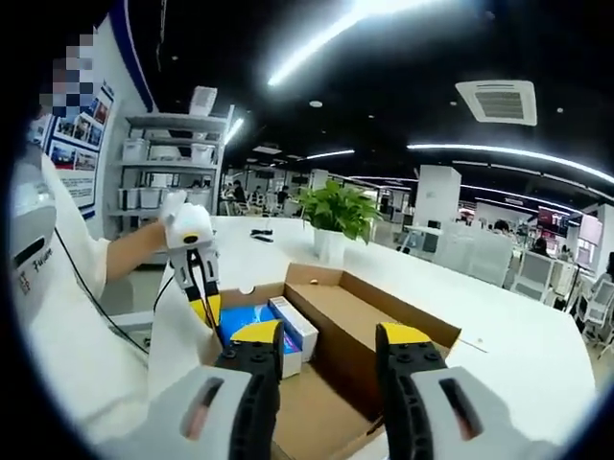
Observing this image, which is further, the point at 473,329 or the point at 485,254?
the point at 485,254

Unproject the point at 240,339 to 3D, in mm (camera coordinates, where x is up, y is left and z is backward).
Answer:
(-48, 37, -76)

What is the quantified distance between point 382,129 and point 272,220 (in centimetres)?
309.3

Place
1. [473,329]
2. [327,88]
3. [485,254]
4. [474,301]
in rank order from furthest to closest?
[327,88], [485,254], [474,301], [473,329]

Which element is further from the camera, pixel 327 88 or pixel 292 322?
pixel 327 88

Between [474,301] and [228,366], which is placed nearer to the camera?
[228,366]

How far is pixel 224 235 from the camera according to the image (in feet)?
3.295

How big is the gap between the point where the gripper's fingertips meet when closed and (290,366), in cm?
18.0

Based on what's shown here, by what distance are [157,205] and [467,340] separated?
2.812 m

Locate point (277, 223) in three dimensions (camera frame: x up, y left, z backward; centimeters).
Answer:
(8.0, 36.3, -159.0)

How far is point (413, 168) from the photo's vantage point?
4.879 m

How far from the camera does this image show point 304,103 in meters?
3.022

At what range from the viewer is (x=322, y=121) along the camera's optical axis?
3.672 metres

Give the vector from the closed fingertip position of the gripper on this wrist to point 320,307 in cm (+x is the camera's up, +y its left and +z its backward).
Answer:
(-6.2, 1.5, -18.1)

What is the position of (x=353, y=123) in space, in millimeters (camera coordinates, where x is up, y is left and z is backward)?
(2163, -591, -3502)

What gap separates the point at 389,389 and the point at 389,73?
2757 mm

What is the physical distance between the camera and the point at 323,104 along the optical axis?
9.770ft

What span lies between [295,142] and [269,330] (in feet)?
18.217

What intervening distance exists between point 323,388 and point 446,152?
5118 millimetres

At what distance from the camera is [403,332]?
0.299ft

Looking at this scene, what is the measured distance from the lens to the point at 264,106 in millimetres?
3184

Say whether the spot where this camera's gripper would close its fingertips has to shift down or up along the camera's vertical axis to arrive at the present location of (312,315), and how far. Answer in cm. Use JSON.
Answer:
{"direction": "down", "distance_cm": 7.5}

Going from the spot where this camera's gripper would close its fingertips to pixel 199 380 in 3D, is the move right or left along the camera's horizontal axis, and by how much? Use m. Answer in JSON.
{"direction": "left", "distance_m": 0.054}

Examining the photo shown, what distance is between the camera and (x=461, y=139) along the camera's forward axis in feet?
8.908

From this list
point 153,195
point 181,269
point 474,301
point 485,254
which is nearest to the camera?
point 181,269

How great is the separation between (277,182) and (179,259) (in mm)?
5461

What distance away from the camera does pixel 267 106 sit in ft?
10.481
